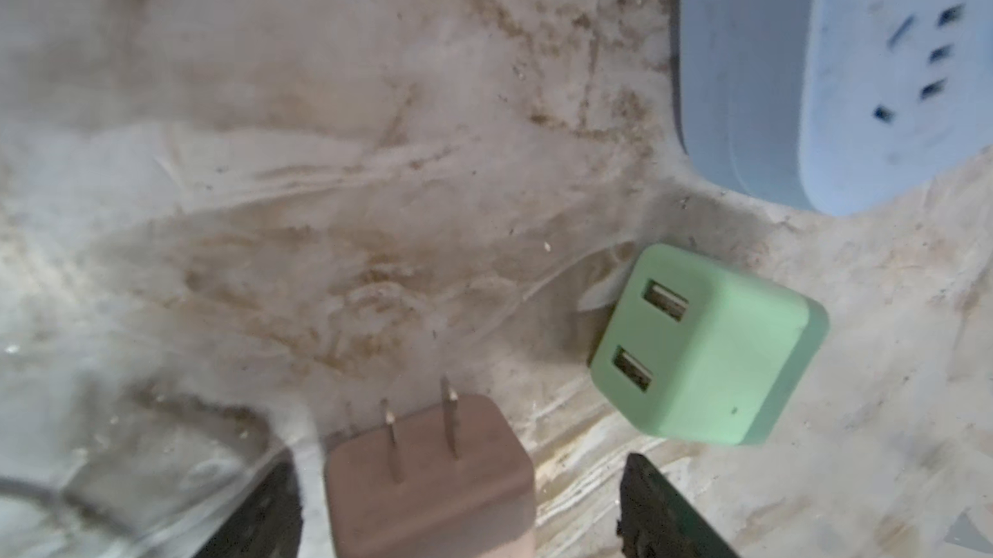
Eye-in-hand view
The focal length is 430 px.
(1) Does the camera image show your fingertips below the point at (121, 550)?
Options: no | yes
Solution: no
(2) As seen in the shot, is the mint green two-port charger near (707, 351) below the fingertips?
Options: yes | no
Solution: no
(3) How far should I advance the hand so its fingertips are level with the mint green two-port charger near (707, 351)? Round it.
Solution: 1 cm.
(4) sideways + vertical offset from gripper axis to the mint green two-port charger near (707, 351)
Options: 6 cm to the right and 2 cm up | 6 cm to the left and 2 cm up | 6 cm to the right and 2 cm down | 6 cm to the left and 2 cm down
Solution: 6 cm to the right and 2 cm up
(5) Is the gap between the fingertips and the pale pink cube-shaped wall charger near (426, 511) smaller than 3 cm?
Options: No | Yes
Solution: Yes
